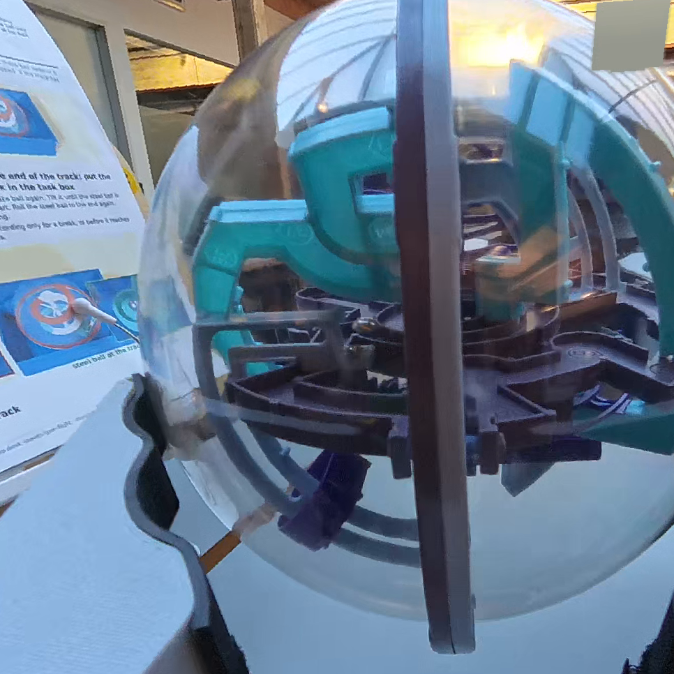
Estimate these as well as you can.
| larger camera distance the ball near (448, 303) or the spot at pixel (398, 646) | The spot at pixel (398, 646) |
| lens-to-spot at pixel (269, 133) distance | 4.3 in |
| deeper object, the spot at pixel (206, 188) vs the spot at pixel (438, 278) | The spot at pixel (206, 188) |
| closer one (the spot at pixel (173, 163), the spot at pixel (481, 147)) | The spot at pixel (481, 147) |
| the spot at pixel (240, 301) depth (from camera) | 4.3 in |
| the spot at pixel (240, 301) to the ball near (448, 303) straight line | 1.7 in |
